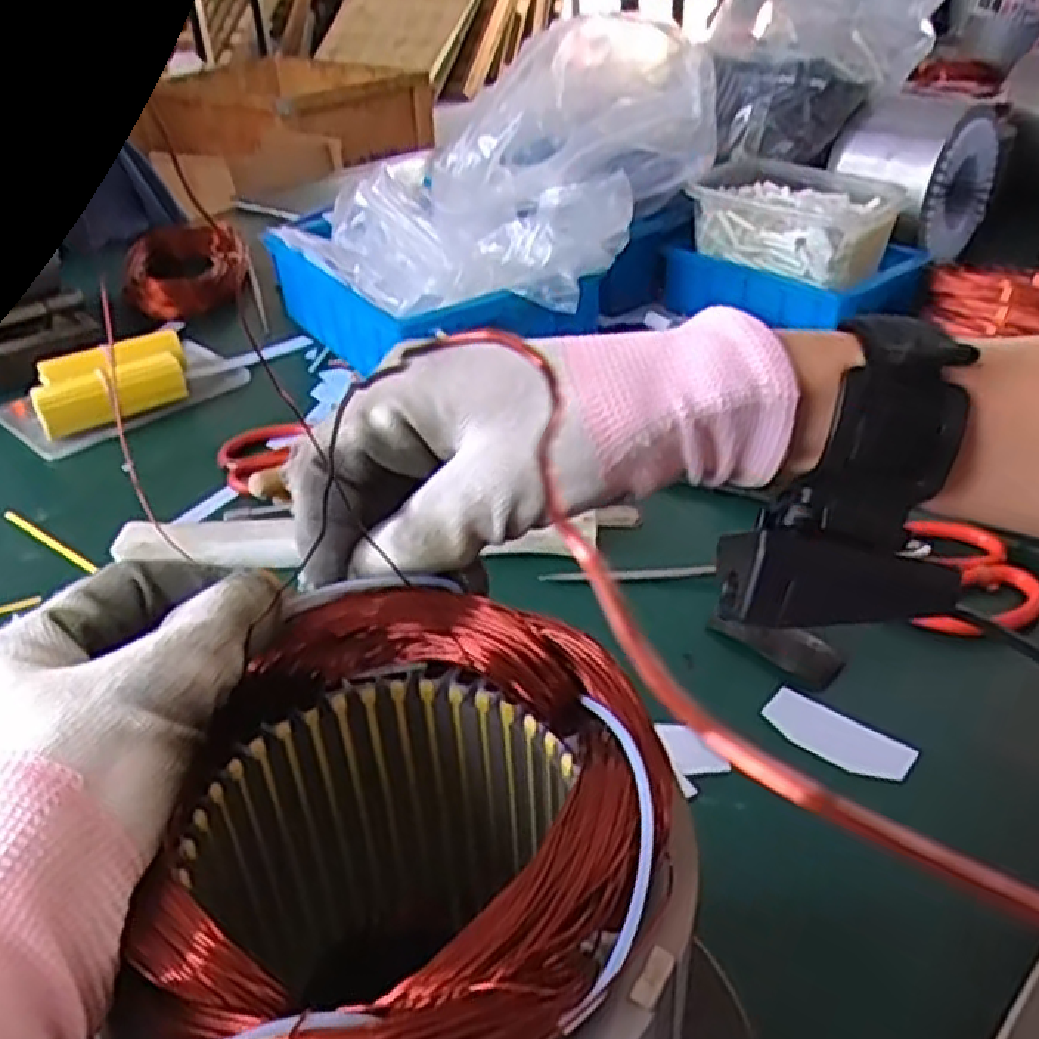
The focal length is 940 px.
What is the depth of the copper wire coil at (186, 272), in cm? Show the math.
Edges: (124, 272), (248, 272)
True size ≈ 13.4 cm
Apparent size = 248 - 124 = 124 px
Distance = focal length · true size / apparent size = 940 · 13.4 / 124 = 101.6 cm
